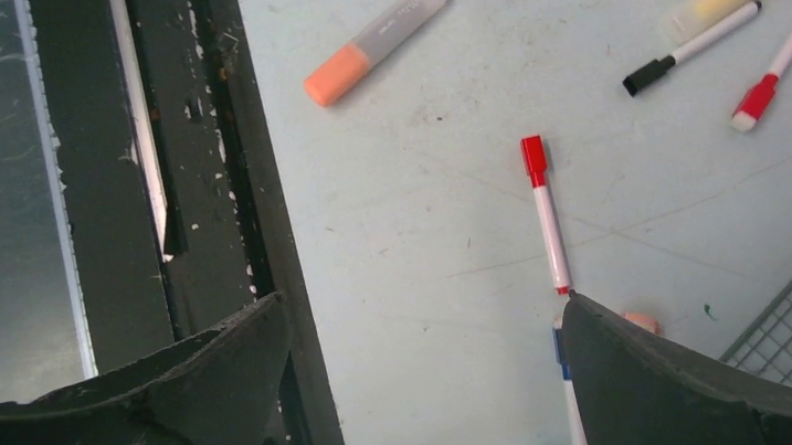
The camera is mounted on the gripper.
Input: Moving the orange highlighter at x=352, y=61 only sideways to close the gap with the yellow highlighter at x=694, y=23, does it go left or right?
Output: Right.
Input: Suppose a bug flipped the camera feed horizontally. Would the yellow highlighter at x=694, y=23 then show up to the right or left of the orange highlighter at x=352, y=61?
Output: Left.
